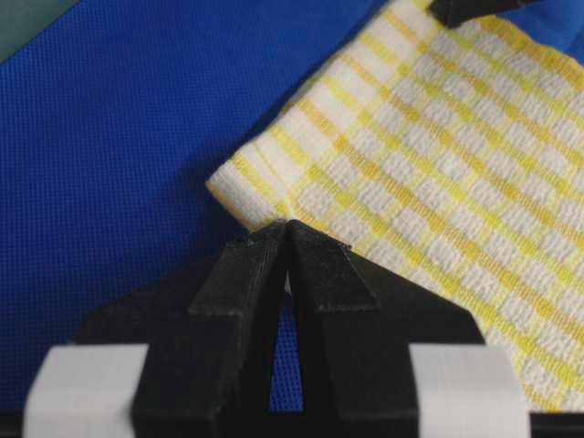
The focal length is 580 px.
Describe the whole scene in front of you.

A white cloth with a yellow and orange checked pattern lies on a dark blue textured surface. Your black gripper fingers, with pale patches at their outer sides, reach in from the bottom to the cloth's edge. Another dark object touches the cloth near the top right, and a grey-green area fills the top left corner.

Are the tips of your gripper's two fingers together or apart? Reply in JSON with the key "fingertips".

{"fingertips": "together"}

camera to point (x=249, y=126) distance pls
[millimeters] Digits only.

198

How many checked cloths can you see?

There is one checked cloth in view.

